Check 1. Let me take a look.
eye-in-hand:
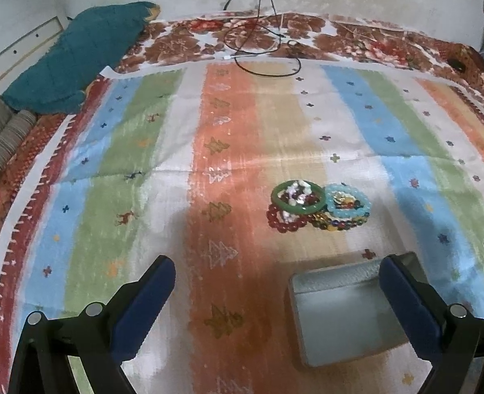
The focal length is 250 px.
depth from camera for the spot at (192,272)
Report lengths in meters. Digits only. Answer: 0.283
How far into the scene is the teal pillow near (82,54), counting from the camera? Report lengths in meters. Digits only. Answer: 0.577
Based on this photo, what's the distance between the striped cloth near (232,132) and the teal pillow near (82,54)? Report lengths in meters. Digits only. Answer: 0.611
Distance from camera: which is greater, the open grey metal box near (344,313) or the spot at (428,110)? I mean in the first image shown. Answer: spot at (428,110)
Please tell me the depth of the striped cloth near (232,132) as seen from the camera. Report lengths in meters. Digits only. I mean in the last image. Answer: 0.446
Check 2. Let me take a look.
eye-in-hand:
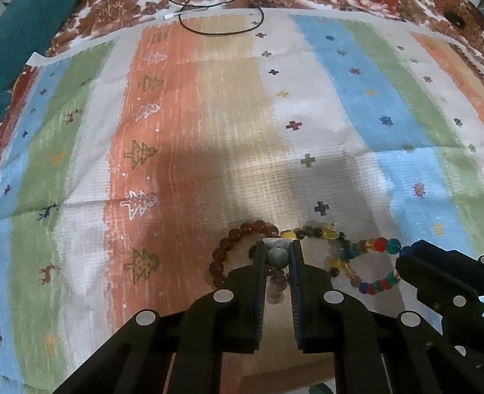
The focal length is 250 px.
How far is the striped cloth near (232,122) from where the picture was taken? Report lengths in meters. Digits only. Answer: 0.304
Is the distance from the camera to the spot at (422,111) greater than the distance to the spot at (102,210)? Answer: Yes
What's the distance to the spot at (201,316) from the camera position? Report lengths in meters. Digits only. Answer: 0.073
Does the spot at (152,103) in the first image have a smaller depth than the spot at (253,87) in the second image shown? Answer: No
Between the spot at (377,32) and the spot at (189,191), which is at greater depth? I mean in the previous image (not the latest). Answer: spot at (377,32)
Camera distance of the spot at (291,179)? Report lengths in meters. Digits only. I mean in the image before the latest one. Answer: 0.375
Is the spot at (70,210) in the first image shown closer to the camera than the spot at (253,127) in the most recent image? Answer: No
